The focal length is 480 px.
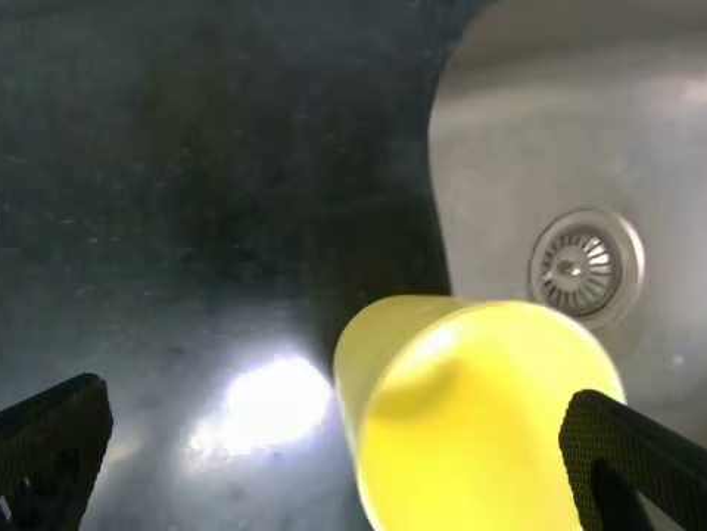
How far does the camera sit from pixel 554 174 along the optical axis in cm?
44.9

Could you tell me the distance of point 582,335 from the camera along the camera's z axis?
0.124 metres

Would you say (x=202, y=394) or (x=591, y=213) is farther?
(x=591, y=213)

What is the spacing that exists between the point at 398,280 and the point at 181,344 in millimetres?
92

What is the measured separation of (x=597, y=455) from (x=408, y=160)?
5.56 inches

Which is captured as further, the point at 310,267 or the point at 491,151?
the point at 491,151

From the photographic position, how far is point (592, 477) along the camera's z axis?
83 millimetres

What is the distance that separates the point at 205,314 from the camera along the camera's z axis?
0.185 metres

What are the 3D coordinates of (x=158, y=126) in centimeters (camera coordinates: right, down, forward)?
(-7.6, -5.4, 17.9)

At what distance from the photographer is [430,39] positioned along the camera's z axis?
0.200 meters

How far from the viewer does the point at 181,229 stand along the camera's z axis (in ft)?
0.599

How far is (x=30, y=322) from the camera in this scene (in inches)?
6.72

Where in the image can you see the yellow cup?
(469, 398)

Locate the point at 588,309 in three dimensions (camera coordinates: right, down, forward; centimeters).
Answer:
(22.2, 4.2, 47.5)

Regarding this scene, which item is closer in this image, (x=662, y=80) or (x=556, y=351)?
(x=556, y=351)

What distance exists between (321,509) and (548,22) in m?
0.351

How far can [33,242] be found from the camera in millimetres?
170

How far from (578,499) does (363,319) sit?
0.102 metres
